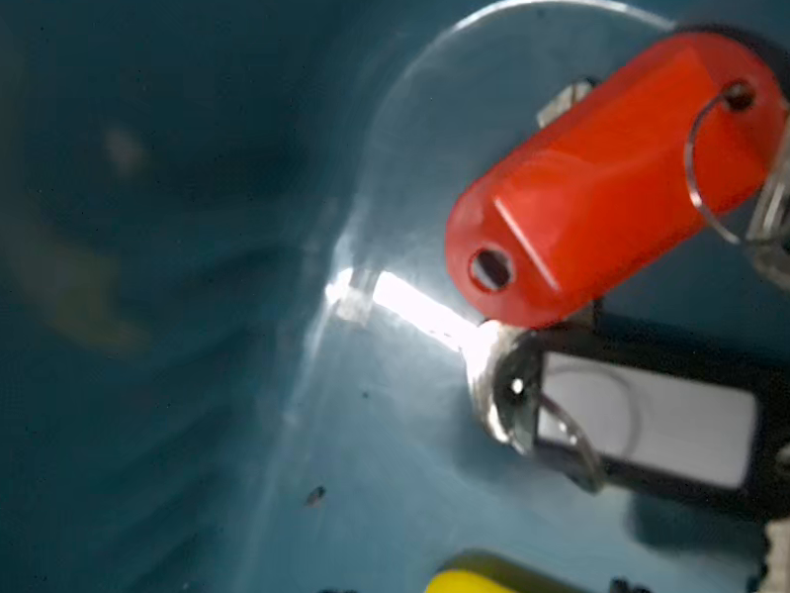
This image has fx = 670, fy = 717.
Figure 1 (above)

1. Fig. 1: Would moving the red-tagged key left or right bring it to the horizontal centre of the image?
Left
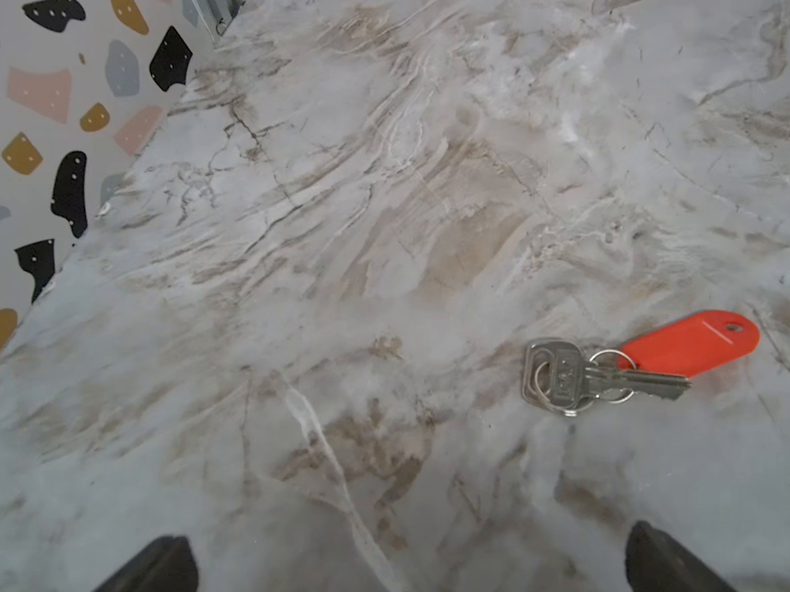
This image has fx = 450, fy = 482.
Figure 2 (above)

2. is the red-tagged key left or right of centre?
Right
